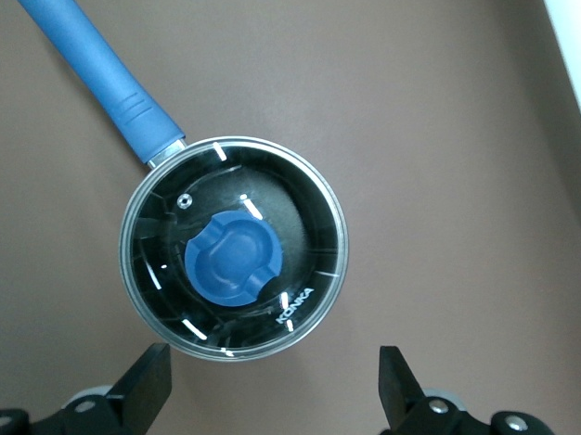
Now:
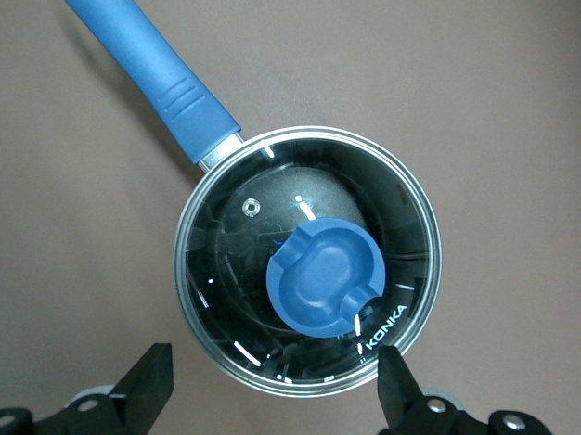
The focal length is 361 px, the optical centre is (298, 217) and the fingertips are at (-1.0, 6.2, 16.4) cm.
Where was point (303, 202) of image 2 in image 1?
[248, 200]
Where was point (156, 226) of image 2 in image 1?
[116, 215]
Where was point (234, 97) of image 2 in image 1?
[191, 107]
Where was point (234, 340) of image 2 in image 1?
[183, 319]
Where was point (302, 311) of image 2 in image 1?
[215, 284]
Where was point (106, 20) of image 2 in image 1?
[70, 43]
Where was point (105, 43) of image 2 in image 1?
[69, 61]
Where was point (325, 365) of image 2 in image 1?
[259, 337]
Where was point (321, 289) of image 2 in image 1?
[231, 268]
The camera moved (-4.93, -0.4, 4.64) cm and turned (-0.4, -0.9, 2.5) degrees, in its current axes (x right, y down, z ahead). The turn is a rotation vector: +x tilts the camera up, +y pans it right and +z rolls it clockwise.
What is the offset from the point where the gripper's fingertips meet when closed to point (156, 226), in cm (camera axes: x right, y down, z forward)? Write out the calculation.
Same point in image 1: (116, 215)
Lens distortion: small
With the camera's turn undone = (116, 215) rotated by (0.4, 0.9, -2.5) degrees = (123, 220)
Shift in x = 123 - 156 = -33 px
Pixels from centre = 123 - 298 = -175 px
Depth = (focal length * move right - pixels from centre * move ahead) / shift = (361 * (-4.93) - (-175) * 4.64) / (-33) = (-1779.73 - (-812)) / (-33) = -967.73 / (-33) = 29.3 cm
Right of the camera = (x - centre x) * depth / focal length = (156 - 298) * 29.3 / 361 = -11.5 cm
Down from the camera = (y - centre y) * depth / focal length = (226 - 217) * 29.3 / 361 = 0.7 cm
Offset = (right, down, depth) - fingertips = (-11.5, 0.7, 29.3) - (-1.0, 6.2, 16.4) = (-10.5, -5.5, 12.9) cm
Between the fingers? no
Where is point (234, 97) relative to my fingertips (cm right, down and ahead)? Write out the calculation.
Same point in image 1: (191, 107)
Lens distortion: small
With the camera's turn undone = (191, 107) rotated by (0.4, 0.9, -2.5) degrees = (192, 109)
Shift in x = 192 - 234 = -42 px
Pixels from centre = 192 - 298 = -106 px
Depth = (focal length * move right - pixels from centre * move ahead) / shift = (361 * (-4.93) - (-106) * 4.64) / (-42) = (-1779.73 - (-491.84)) / (-42) = -1287.89 / (-42) = 30.7 cm
Right of the camera = (x - centre x) * depth / focal length = (234 - 298) * 30.7 / 361 = -5.4 cm
Down from the camera = (y - centre y) * depth / focal length = (97 - 217) * 30.7 / 361 = -10.2 cm
Offset = (right, down, depth) - fingertips = (-5.4, -10.2, 30.7) - (-1.0, 6.2, 16.4) = (-4.4, -16.4, 14.3) cm
Between the fingers? no
